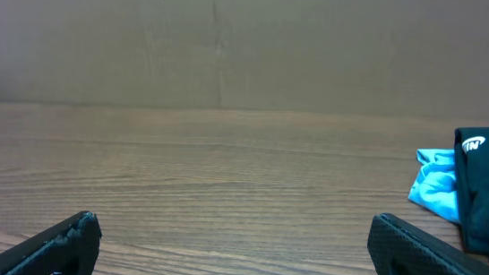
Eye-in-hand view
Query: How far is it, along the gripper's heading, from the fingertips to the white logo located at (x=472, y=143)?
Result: The white logo located at (x=472, y=143) is 24 centimetres ahead.
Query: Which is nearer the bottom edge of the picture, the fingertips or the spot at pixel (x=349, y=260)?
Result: The spot at pixel (x=349, y=260) is nearer the bottom of the picture than the fingertips.
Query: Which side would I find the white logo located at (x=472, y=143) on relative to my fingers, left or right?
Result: I'm going with right.
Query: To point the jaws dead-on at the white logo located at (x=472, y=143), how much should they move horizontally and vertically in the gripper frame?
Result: The alignment correction needed for the white logo located at (x=472, y=143) in the tool frame is 29 centimetres right and 10 centimetres down.
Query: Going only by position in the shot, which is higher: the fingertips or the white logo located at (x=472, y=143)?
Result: The white logo located at (x=472, y=143) is higher in the shot.
